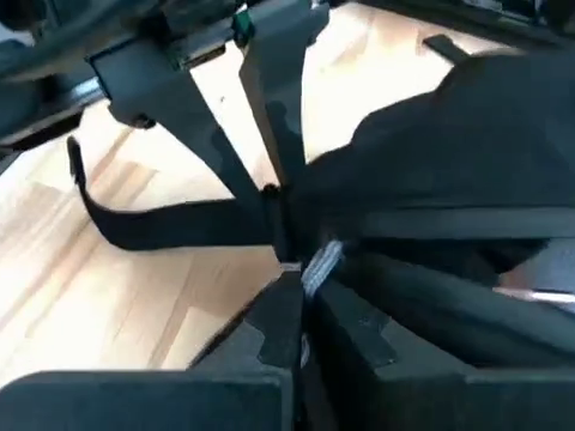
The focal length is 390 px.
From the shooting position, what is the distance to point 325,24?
0.459ft

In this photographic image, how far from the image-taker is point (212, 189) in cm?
24.3

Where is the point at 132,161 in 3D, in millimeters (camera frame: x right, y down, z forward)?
(-101, -36, 247)

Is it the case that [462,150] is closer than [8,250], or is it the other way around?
[462,150]

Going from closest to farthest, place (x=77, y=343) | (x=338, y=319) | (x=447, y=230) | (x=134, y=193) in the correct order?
(x=338, y=319)
(x=447, y=230)
(x=77, y=343)
(x=134, y=193)

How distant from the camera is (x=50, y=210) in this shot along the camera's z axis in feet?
0.718

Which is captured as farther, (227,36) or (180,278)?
(180,278)

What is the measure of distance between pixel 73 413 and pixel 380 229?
0.378ft

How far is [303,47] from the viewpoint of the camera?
14.1 centimetres

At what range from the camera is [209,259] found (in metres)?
0.217

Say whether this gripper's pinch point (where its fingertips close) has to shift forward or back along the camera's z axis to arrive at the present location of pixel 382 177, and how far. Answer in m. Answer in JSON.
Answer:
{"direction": "forward", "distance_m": 0.034}

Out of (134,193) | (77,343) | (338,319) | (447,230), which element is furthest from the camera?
(134,193)

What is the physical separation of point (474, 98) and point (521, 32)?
301 millimetres

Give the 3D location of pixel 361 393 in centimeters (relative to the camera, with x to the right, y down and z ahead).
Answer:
(1.2, 2.9, 6.4)

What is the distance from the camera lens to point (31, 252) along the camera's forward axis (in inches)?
7.99

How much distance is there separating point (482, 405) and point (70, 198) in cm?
24.2

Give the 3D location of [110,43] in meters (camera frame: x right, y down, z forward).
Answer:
(-0.057, -0.056, 0.121)

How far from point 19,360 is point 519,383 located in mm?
208

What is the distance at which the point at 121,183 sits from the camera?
23.6 centimetres

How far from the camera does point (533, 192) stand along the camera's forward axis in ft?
0.428

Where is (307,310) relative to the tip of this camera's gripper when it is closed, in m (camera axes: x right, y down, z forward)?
(0.001, 0.003, -0.019)

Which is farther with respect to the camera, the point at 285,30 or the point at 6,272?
the point at 6,272

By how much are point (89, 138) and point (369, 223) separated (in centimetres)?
20.6

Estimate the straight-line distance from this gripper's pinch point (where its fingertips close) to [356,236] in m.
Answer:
0.036

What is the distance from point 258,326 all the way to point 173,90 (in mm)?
94

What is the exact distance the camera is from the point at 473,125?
0.143m

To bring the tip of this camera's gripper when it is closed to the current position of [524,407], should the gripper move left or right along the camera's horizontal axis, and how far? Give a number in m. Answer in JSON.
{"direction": "right", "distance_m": 0.018}
